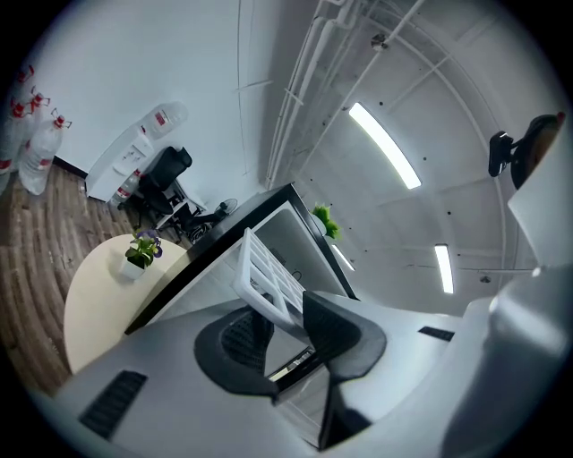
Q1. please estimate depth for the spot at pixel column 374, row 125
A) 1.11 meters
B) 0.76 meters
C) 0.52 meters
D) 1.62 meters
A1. A

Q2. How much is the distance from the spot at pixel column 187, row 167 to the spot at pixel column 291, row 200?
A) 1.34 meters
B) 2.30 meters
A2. B

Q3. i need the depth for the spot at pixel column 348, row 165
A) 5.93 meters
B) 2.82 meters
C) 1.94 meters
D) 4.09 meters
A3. B

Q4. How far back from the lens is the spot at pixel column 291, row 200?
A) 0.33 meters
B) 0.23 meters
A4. B

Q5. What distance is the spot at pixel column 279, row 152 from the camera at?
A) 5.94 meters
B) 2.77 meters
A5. B

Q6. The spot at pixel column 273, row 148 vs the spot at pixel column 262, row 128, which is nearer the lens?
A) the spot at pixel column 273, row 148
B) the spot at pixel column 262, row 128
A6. B

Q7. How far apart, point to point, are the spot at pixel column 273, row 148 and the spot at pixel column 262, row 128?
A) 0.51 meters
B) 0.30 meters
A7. A

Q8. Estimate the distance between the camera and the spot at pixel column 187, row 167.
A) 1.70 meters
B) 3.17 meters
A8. A

